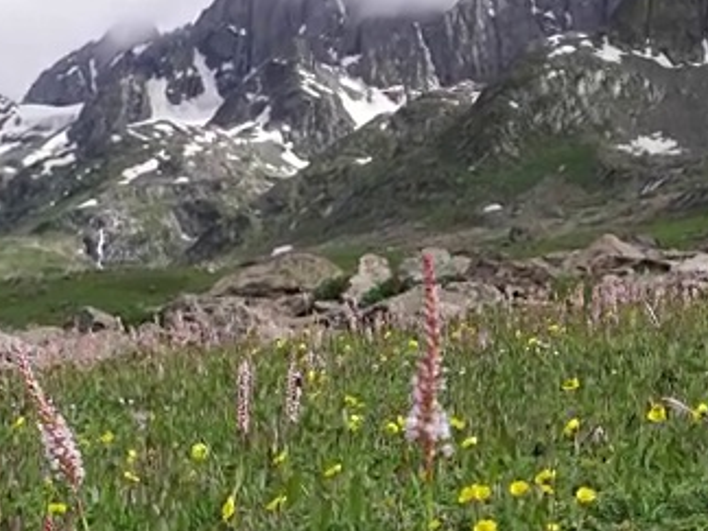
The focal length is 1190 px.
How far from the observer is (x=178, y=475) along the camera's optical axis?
771 cm

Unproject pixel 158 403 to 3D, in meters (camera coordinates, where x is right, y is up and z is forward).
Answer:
(-1.92, -1.36, 11.89)

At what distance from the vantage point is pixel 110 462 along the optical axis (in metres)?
8.61

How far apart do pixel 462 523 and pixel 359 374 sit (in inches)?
237

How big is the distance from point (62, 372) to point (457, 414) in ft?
24.8

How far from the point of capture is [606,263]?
32.3m

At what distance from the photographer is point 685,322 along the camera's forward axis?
1336 centimetres

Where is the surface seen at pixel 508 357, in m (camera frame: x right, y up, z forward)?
(1.63, -0.97, 12.56)

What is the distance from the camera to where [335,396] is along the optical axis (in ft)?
36.1

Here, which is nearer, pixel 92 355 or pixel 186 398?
pixel 186 398

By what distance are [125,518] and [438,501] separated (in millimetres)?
1812

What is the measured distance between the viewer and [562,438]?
319 inches

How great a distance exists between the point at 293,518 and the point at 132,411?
5095mm

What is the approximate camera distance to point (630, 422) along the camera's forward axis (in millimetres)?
8497

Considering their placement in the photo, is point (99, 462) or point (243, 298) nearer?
point (99, 462)

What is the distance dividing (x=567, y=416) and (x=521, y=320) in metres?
7.51

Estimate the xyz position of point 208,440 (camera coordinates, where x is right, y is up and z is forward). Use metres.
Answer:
(-1.13, -1.37, 9.42)

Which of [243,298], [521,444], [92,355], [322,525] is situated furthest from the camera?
[243,298]

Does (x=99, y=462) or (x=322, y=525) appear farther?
(x=99, y=462)

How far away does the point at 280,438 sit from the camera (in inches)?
345

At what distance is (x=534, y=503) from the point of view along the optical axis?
6.37 metres

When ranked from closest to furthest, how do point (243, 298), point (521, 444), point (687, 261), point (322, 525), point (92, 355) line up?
point (322, 525) → point (521, 444) → point (92, 355) → point (687, 261) → point (243, 298)

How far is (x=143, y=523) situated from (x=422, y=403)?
4.03 m
